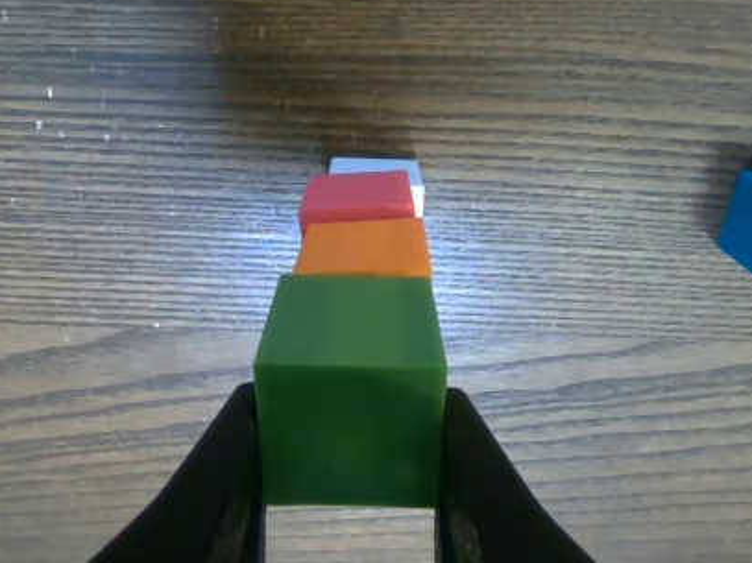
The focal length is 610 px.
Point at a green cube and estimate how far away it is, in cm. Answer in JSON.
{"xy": [348, 368], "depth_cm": 8.1}
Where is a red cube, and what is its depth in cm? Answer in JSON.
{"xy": [348, 196], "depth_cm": 14.0}
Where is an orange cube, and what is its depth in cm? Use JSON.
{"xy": [348, 248], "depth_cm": 11.9}
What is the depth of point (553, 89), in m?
0.174
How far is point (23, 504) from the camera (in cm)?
24.0
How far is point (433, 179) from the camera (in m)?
0.184
